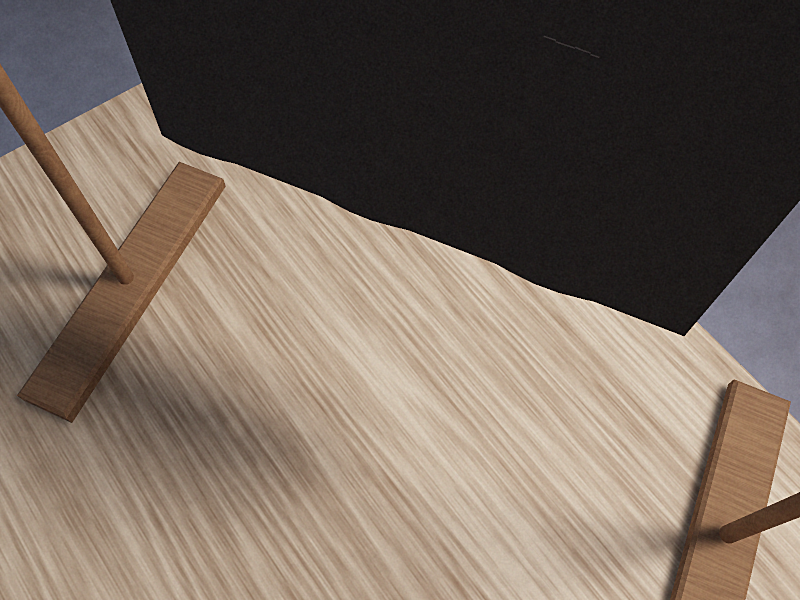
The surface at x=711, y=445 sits 399 millimetres from the camera.
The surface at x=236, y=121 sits 220 millimetres from the camera.
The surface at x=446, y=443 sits 399 millimetres from the camera.
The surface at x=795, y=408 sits 1235 millimetres from the camera.
